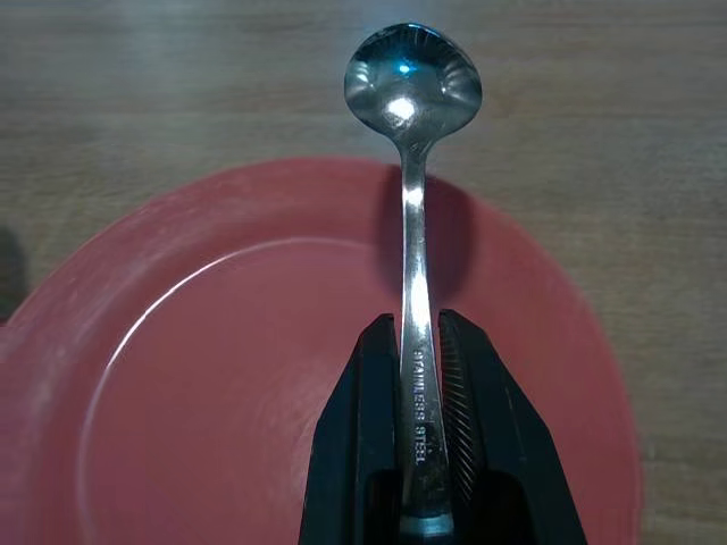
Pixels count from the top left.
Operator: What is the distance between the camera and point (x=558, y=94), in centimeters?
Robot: Point (x=558, y=94) sits about 23.9 cm away.
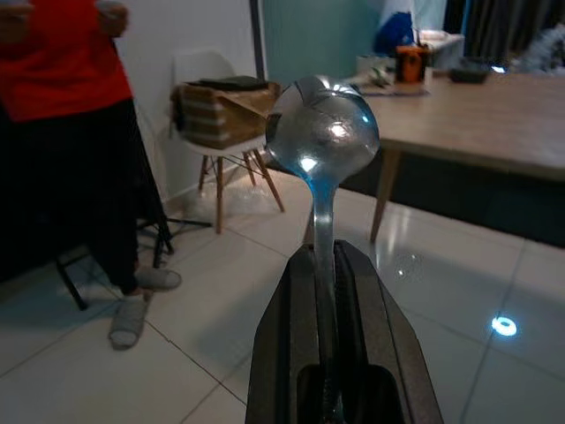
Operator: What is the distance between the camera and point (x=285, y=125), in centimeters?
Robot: Point (x=285, y=125) sits about 12.5 cm away.
